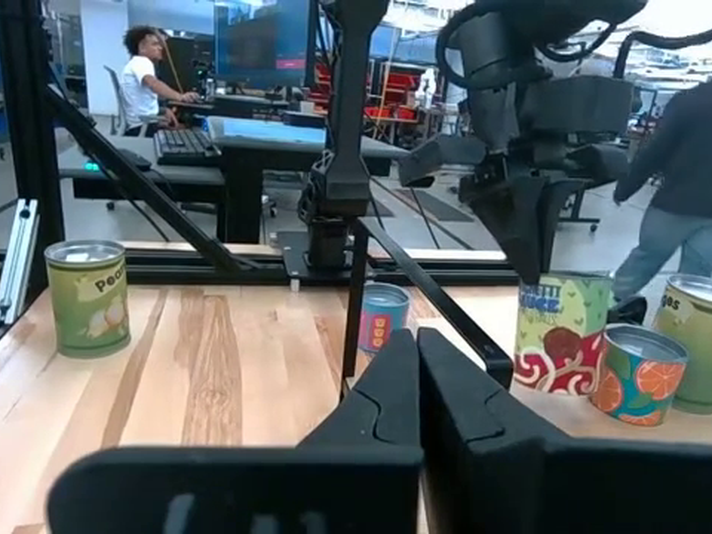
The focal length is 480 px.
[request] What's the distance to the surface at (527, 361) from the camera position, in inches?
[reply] 14.6 in
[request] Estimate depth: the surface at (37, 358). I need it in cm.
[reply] 45.4 cm
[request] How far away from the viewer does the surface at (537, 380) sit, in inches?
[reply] 14.5 in
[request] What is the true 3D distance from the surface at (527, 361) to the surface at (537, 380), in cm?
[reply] 1.7 cm
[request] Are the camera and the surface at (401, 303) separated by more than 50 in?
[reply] No
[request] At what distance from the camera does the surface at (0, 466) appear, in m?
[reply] 0.331 m
